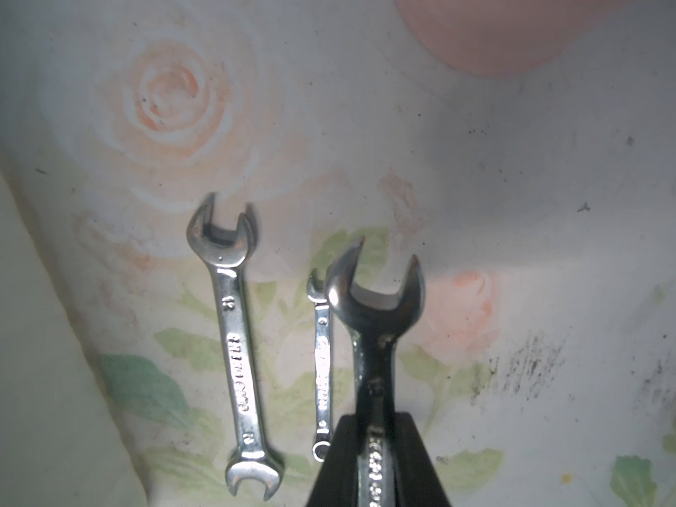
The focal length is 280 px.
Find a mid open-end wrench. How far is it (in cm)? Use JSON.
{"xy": [222, 249], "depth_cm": 12.4}
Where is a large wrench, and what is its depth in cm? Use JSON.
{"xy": [377, 315], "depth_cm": 8.9}
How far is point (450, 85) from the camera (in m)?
0.117
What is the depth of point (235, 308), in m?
0.132
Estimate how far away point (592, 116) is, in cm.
12.4
